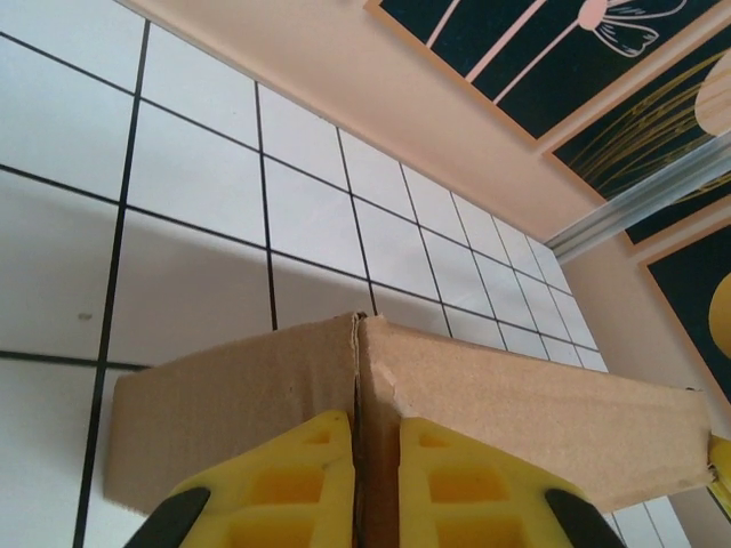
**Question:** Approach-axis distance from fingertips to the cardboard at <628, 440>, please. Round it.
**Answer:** 7 cm.

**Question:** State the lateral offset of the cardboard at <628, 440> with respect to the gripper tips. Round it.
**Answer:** Estimate: 11 cm to the right.

